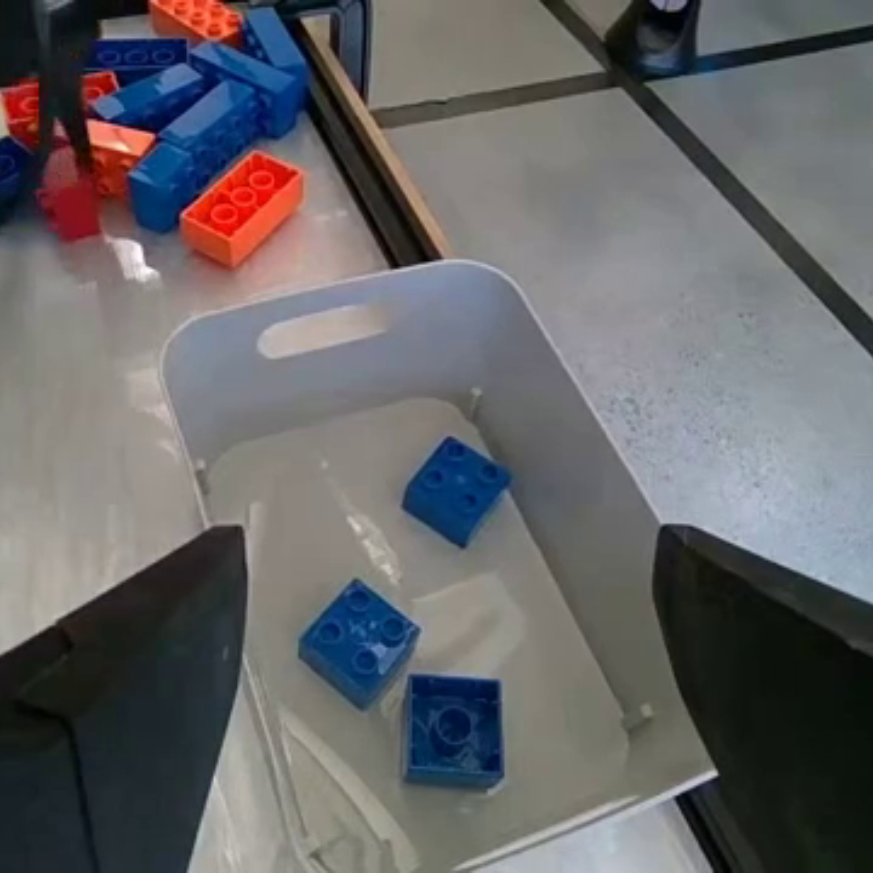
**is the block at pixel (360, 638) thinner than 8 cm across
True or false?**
True

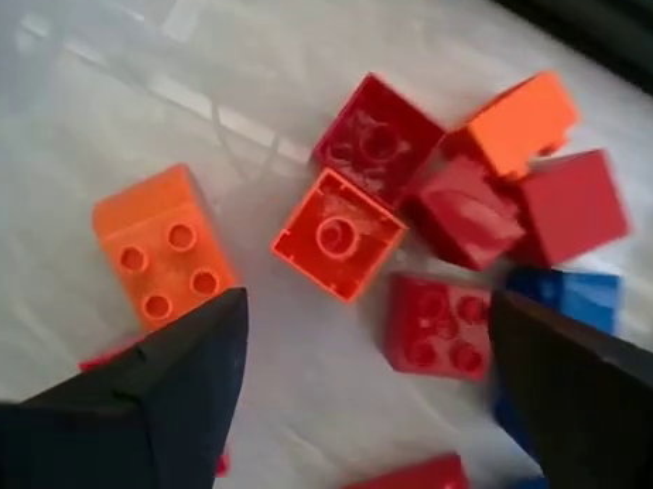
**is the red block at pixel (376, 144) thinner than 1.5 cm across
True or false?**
False

